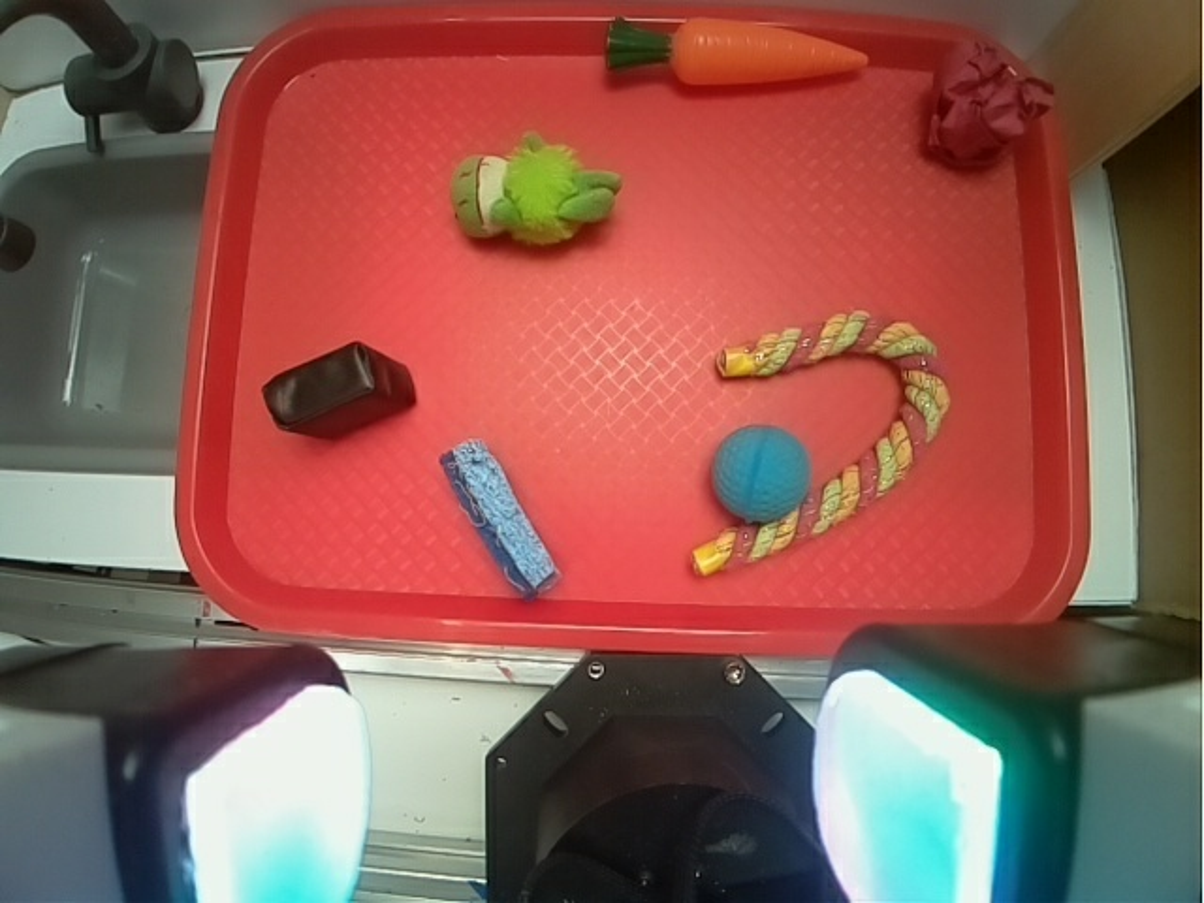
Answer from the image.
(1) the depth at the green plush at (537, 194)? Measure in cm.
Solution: Approx. 26.8 centimeters.
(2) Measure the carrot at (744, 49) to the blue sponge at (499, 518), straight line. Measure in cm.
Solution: Approx. 25.1 centimeters.
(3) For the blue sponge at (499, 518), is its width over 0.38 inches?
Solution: Yes.
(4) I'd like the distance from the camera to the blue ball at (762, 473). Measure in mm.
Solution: Approx. 261 millimeters.
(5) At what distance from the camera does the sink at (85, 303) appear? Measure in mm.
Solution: Approx. 313 millimeters.
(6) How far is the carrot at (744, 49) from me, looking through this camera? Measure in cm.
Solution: Approx. 28.8 centimeters.
